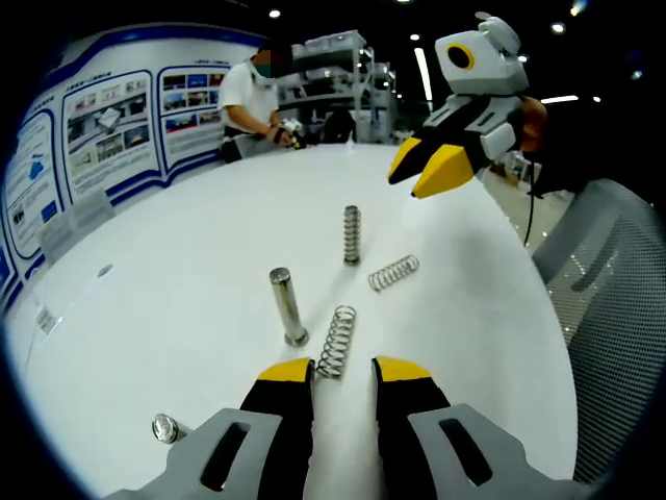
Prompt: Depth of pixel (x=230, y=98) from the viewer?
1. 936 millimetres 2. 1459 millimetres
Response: 1

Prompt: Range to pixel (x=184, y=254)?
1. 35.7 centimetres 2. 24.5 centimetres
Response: 2

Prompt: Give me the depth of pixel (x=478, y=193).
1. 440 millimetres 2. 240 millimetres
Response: 1

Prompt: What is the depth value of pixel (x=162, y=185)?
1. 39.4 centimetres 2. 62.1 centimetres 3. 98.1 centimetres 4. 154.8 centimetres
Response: 4

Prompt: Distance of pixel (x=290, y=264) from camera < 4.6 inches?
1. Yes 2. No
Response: 2

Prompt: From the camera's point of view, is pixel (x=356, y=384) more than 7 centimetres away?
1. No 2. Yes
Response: 2

